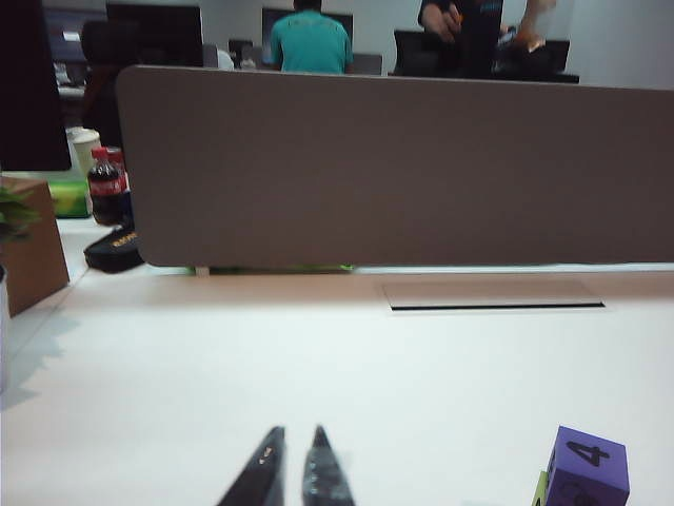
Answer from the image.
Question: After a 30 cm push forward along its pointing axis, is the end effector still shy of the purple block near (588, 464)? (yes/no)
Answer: no

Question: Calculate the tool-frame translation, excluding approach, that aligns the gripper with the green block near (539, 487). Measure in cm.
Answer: right by 17.4 cm, then down by 29.6 cm

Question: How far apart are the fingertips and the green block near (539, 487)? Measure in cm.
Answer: 39.8 cm

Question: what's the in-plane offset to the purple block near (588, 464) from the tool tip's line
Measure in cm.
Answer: right by 19.1 cm, then down by 23.6 cm

